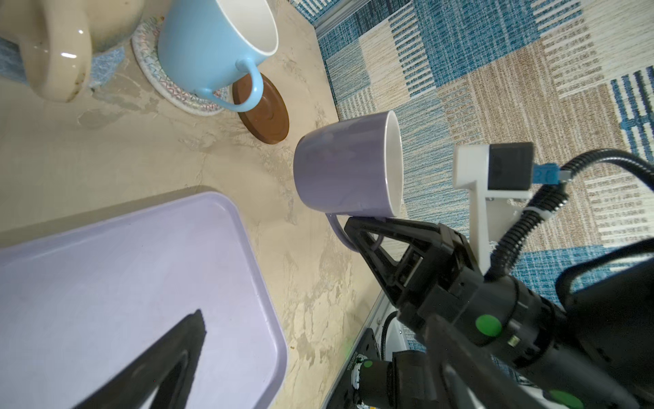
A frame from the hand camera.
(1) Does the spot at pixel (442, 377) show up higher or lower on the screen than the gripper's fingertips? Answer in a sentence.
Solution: The spot at pixel (442, 377) is lower in the picture.
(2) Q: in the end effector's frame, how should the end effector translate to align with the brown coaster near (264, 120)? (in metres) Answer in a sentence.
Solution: It needs 0.07 m to the left and 0.03 m up.
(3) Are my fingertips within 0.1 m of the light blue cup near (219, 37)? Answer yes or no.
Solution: no
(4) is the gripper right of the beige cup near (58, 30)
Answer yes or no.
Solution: yes
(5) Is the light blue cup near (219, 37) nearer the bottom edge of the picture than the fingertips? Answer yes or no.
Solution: No.
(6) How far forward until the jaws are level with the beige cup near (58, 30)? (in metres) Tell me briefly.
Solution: Around 0.08 m forward.
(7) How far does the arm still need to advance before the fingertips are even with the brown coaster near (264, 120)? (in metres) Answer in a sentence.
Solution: That'd be 0.31 m.
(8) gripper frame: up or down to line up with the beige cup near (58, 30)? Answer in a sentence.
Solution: For pointing at the beige cup near (58, 30), the required vertical shift in gripper coordinates is up.
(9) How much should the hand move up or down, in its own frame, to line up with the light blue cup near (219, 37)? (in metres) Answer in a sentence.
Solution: The gripper's vertical error to the light blue cup near (219, 37), expressed in its own frame, is 0.11 m up.
